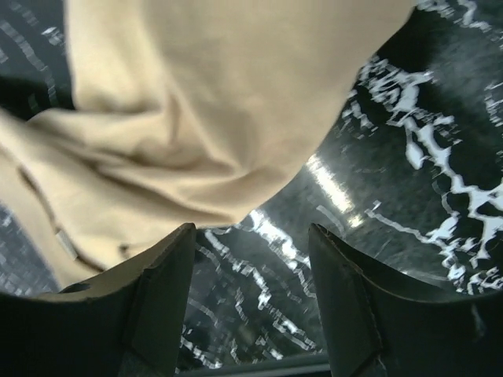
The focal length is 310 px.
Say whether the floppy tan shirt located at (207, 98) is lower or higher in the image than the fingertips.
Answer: In the image, the floppy tan shirt located at (207, 98) appears higher than the fingertips.
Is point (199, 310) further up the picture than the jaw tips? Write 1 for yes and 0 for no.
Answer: 0.
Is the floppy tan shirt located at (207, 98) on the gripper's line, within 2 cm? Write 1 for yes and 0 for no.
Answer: 0
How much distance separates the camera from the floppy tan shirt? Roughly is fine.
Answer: Estimated at 18 cm.
